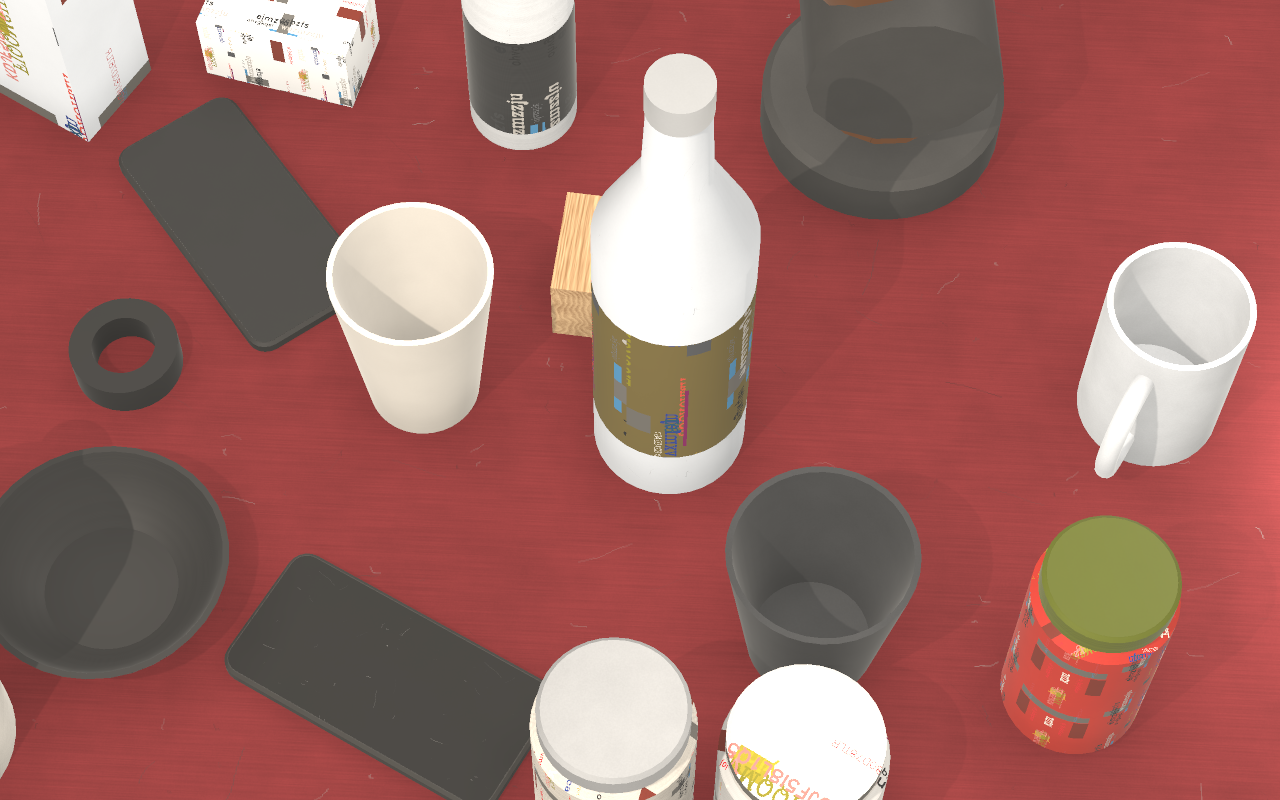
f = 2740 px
[INFO] measured distance the jar at (613, 726) to pixel (1048, 613): 0.20 m
[INFO] the mug at (1170, 325) range from camera: 1.38 m
[INFO] the phone at (237, 220) distance from viewpoint: 1.43 m
